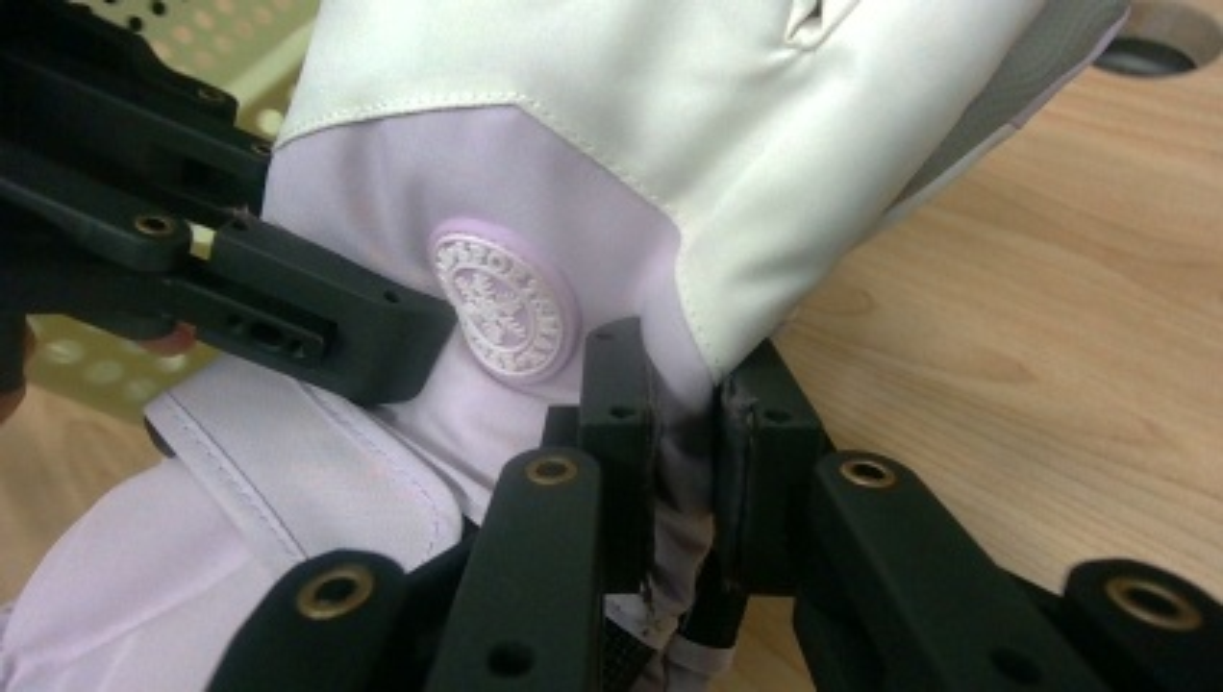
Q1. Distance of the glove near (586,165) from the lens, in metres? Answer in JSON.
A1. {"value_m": 0.080}

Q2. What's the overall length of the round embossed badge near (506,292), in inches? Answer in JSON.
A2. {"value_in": 1.0}

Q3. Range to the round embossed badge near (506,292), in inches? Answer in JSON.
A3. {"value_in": 3.6}

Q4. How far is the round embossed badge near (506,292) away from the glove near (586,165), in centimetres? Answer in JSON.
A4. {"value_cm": 2.2}

